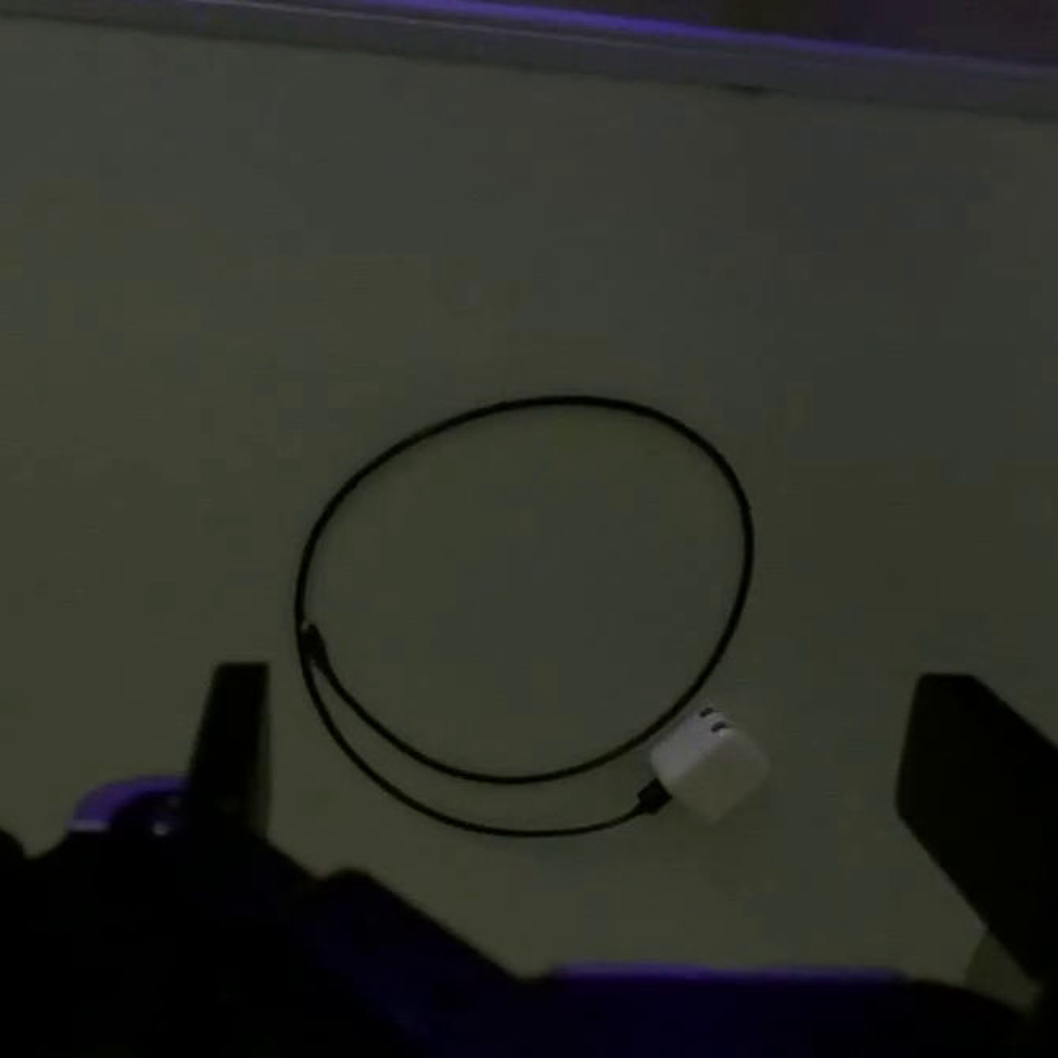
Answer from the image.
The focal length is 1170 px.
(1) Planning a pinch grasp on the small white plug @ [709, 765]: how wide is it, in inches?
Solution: Roughly 2.0 in.
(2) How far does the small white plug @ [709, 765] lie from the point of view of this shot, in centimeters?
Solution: Somewhere near 57.9 cm.
